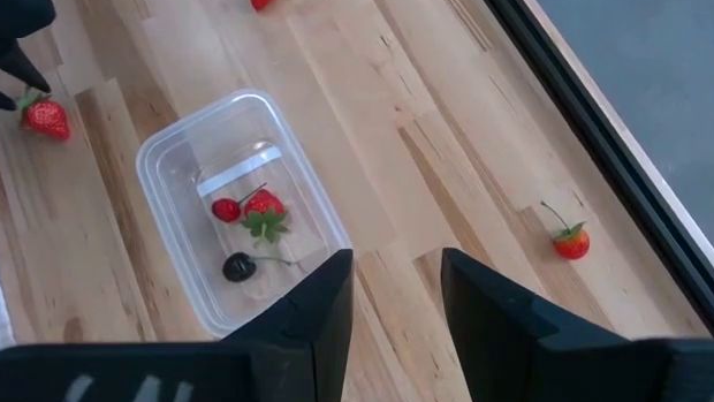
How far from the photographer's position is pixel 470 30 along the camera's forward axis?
0.365m

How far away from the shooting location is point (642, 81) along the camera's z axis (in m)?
1.226

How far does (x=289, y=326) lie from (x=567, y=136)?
34.9cm

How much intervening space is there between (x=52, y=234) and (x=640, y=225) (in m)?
0.525

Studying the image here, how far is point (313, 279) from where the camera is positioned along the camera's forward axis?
0.083 m

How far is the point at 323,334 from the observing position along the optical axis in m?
0.063

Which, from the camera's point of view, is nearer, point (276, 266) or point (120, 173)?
point (276, 266)

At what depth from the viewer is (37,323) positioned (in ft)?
1.083

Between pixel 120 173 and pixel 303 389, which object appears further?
pixel 120 173

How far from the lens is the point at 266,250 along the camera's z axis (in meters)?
0.330

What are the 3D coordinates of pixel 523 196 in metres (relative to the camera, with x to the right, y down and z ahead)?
(0.148, -0.004, 0.325)

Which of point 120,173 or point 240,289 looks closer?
point 240,289

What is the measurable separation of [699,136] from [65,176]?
64.04 inches

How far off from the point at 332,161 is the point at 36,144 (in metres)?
0.293

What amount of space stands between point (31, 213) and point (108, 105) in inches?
4.86

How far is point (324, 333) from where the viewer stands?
64 millimetres

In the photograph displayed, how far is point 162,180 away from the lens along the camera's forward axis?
12.19 inches

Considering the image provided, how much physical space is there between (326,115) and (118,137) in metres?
0.205

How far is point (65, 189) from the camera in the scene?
1.170 feet

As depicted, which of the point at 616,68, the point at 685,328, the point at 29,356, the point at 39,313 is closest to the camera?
the point at 29,356

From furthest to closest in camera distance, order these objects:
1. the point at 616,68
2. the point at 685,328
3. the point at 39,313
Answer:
1. the point at 616,68
2. the point at 39,313
3. the point at 685,328

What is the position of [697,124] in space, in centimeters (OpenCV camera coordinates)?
(111.9, -25.0, 118.1)

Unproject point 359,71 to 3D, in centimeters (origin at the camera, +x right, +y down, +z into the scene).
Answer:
(0.3, -12.6, 36.4)
